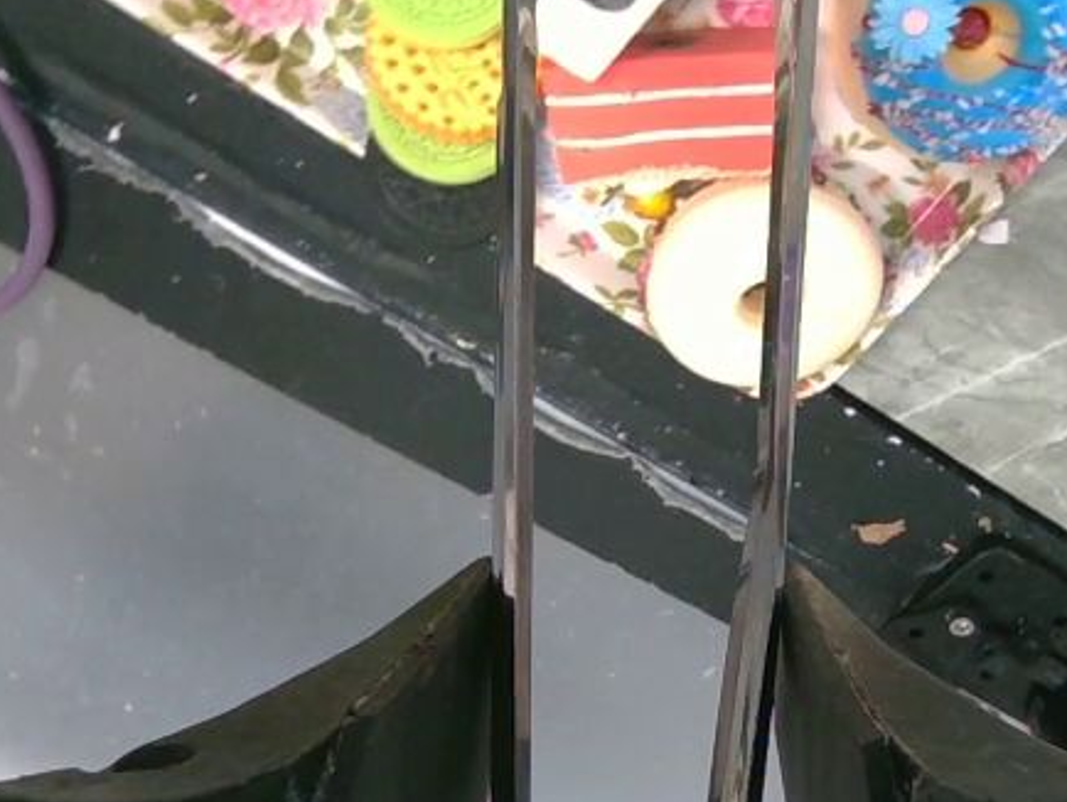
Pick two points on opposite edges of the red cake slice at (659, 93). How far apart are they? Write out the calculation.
Real size: about 3.6 cm
Endpoints: (657, 37), (664, 177)
Size in the image = sqrt((664 - 657)^2 + (177 - 37)^2) = 140 px
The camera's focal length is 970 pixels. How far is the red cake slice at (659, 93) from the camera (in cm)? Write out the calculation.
Distance = focal length * real size / size in the image = 970 * 3.6 / 140 = 24.9 cm
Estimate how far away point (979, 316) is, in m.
0.319
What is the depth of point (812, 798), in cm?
9.9
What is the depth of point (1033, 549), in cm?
37.6
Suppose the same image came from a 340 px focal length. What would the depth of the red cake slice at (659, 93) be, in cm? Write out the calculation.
Distance = focal length * real size / size in the image = 340 * 3.6 / 140 = 8.7 cm
